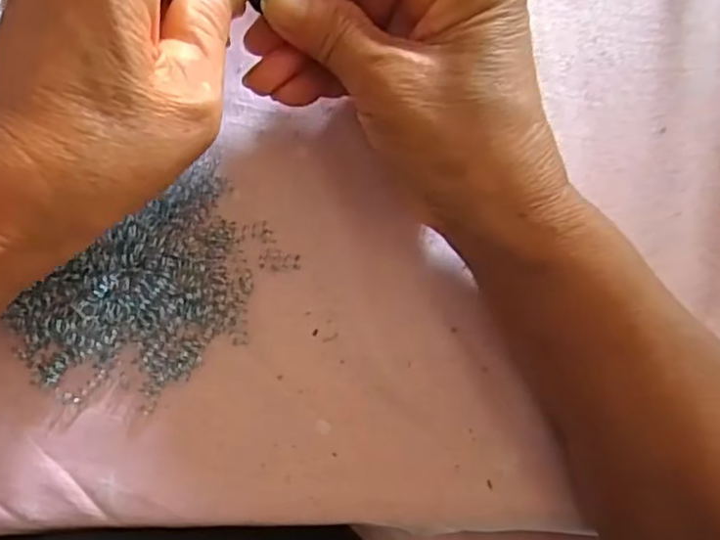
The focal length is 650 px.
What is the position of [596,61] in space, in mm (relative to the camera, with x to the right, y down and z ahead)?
(103, -93, 318)

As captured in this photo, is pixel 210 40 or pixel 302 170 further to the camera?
pixel 302 170

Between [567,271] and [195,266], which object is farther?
[195,266]

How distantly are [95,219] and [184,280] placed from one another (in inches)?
3.06

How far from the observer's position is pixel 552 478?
301 millimetres

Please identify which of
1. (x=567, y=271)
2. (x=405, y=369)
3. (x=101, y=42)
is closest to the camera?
(x=101, y=42)

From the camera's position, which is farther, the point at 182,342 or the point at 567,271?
the point at 182,342

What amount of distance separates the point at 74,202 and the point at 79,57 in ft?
0.130

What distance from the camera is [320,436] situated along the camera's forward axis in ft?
0.917

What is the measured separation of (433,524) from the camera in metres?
0.291

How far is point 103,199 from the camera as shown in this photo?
18.5 centimetres

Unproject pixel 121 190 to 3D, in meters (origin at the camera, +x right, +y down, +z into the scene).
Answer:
(-0.071, -0.024, 0.187)

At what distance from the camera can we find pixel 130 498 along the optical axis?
258 mm

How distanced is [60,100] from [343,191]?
13.7cm

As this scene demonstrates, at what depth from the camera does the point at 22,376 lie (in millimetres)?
250

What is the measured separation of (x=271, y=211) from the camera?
0.916ft

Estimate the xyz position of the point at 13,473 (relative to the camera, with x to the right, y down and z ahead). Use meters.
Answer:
(-0.143, 0.084, 0.248)

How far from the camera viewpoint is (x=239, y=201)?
10.87 inches

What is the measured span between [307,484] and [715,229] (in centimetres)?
21.7

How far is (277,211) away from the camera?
280 mm

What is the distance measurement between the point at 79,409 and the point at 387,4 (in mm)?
200

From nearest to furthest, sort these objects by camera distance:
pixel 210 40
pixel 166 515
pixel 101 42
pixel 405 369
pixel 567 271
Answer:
pixel 101 42 < pixel 210 40 < pixel 567 271 < pixel 166 515 < pixel 405 369
